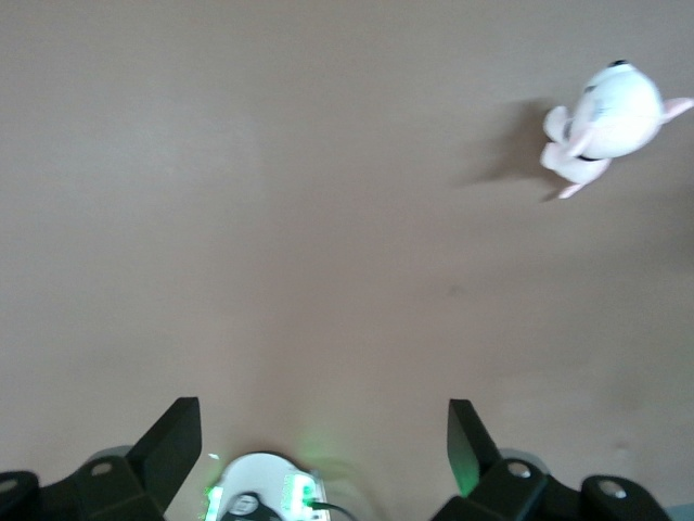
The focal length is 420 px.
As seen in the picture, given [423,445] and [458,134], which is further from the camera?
[423,445]

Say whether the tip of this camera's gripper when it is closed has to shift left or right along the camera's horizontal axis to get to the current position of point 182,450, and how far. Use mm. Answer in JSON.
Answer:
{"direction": "left", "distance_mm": 45}

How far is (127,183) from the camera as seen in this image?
65.4 centimetres

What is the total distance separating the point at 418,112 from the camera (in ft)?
2.123

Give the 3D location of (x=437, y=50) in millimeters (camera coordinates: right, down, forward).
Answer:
(131, -323, 628)

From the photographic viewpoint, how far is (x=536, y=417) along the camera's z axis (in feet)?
2.526

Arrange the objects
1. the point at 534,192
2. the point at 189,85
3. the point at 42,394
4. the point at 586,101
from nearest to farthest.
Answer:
the point at 586,101 → the point at 189,85 → the point at 534,192 → the point at 42,394

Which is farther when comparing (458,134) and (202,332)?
(202,332)

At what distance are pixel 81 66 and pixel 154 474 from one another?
69.9cm

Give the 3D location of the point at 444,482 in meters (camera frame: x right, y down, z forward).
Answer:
(0.178, 0.412, 0.793)

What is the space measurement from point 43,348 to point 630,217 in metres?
1.014

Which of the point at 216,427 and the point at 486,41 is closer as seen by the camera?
the point at 486,41

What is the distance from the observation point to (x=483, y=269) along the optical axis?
70.5cm

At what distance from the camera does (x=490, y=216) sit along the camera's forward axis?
686 mm

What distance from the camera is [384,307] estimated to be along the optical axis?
713 millimetres

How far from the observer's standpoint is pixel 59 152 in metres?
0.640

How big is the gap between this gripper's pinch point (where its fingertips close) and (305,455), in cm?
67.5

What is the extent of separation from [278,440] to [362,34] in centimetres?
69.2

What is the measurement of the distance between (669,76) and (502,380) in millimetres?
557

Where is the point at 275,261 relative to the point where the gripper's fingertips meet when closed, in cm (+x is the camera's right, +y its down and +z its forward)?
(-11.1, -6.9, 52.5)

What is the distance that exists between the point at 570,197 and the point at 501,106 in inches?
7.38

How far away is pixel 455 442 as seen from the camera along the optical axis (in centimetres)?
13.7

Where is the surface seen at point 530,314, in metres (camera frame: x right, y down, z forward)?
(0.313, 0.085, 0.726)

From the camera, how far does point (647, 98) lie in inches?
19.76

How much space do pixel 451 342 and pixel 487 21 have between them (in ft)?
1.677

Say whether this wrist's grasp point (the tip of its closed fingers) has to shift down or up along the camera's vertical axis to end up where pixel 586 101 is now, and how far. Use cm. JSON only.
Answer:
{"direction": "up", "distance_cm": 26.8}

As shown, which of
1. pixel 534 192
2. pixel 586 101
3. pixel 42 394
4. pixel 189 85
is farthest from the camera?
pixel 42 394
